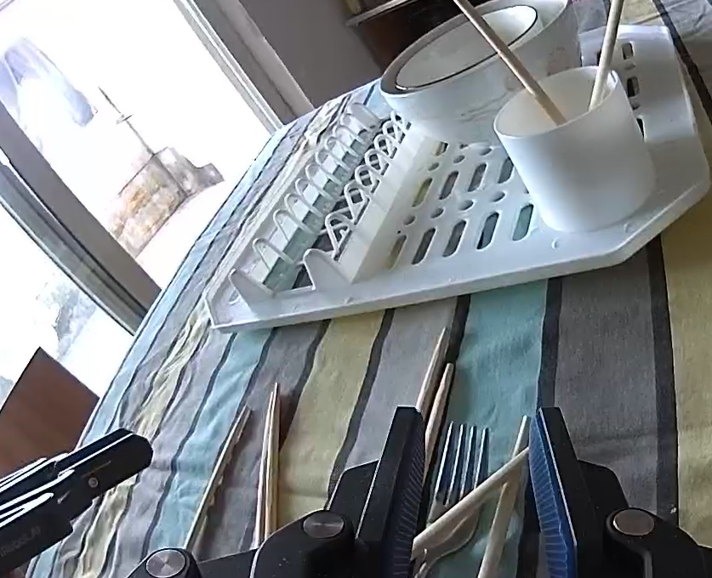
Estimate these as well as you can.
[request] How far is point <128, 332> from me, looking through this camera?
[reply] 1.148 meters or so.
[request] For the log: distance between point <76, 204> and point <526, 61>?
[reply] I get 1.007 meters.
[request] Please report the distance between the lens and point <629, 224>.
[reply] It's 0.222 meters away.
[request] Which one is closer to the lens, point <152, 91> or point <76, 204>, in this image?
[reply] Point <76, 204> is closer.
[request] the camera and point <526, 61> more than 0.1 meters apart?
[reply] Yes.
